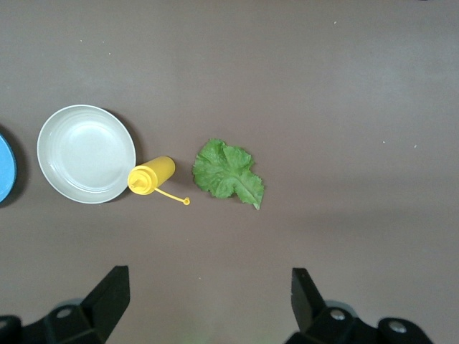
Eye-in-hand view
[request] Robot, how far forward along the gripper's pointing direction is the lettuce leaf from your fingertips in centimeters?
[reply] ~40cm.
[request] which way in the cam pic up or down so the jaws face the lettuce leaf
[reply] Up.
